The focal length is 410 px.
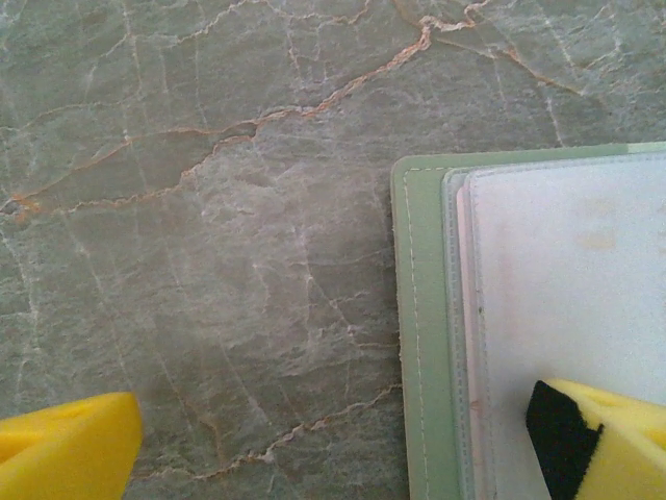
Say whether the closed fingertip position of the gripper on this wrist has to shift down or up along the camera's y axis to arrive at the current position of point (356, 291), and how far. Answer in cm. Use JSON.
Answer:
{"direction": "up", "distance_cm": 2.4}

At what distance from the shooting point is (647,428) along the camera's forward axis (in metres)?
0.068

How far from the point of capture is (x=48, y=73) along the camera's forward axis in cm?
11.9

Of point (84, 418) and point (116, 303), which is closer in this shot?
point (84, 418)

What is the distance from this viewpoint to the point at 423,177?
0.102m

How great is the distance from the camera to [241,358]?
0.109 m

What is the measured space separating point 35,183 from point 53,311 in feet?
0.122

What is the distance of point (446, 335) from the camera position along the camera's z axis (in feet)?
0.325

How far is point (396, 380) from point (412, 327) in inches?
0.58

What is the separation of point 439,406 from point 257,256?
0.198ft

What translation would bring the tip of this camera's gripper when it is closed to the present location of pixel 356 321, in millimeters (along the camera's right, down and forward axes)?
(6, -16, 13)

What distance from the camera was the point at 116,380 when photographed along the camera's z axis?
0.364ft

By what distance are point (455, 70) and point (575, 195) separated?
4.5 centimetres

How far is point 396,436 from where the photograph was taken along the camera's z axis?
0.104m

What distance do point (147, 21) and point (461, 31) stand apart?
0.089m

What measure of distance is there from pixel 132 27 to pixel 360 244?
91mm

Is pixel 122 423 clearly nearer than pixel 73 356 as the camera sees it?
Yes

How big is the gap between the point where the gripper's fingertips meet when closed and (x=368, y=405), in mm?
16

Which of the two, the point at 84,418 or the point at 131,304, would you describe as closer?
the point at 84,418

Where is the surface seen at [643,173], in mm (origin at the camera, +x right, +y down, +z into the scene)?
(73, -18, 94)

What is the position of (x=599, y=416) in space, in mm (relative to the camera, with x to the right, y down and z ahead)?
(48, 29, 71)

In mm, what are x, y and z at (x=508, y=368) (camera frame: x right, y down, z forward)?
(43, 28, 96)

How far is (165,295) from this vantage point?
111 millimetres

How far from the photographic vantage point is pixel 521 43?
0.108 metres

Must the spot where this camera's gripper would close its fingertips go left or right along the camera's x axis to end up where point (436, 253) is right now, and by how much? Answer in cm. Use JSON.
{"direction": "right", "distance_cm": 2.5}
